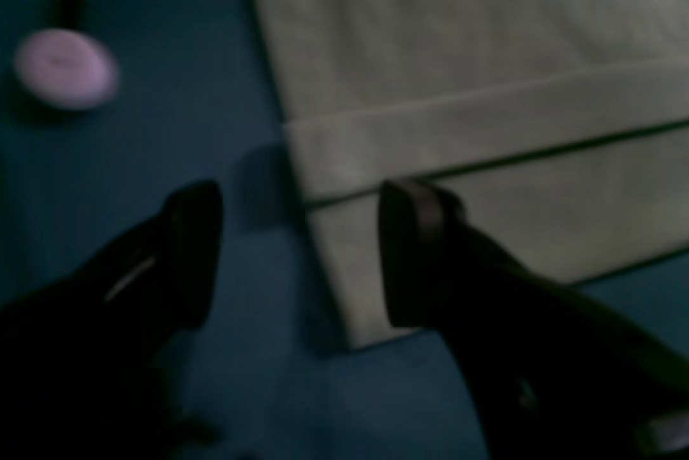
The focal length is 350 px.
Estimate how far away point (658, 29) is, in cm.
20.6
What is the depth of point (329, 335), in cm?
17.0
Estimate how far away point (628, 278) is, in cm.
18.5
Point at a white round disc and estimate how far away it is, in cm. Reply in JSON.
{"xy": [65, 69], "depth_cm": 15.6}
